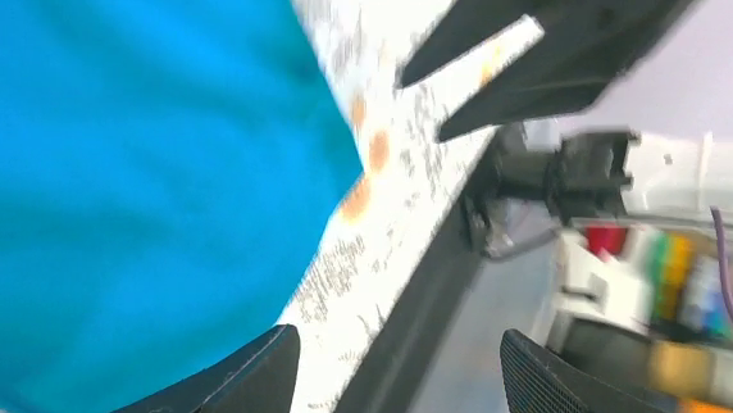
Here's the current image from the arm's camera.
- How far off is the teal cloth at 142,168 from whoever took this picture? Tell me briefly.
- Depth: 7.0 inches.
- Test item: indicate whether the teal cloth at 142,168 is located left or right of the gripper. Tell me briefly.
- For the teal cloth at 142,168, it's left.
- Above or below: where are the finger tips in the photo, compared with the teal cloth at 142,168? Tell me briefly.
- In the photo, the finger tips are below the teal cloth at 142,168.
